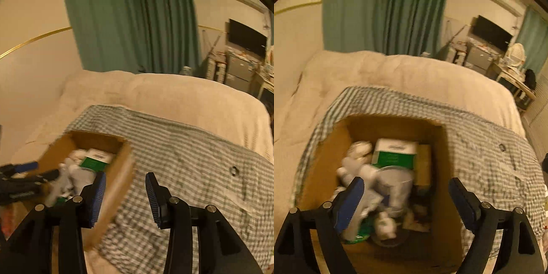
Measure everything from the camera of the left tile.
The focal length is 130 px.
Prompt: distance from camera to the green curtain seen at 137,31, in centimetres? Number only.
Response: 147.4

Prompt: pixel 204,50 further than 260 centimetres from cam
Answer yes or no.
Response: no

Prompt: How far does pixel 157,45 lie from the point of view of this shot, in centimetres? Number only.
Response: 187.5

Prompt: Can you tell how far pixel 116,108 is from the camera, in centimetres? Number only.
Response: 59.2

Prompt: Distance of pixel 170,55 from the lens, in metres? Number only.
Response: 1.909

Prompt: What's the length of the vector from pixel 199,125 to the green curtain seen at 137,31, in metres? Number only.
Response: 1.836

